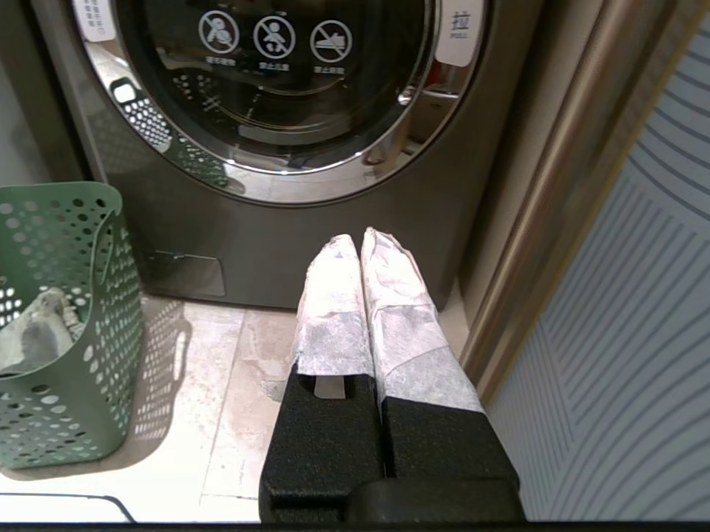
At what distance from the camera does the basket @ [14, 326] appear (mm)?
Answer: Looks like 779 mm.
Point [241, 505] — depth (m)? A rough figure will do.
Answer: Roughly 0.73 m from the viewpoint.
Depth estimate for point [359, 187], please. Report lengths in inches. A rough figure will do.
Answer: It's about 30 in away.
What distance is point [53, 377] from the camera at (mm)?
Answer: It's 551 mm away.
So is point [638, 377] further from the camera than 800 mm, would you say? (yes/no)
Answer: No
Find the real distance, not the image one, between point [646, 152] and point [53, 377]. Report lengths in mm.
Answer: Roughly 632 mm in a straight line.
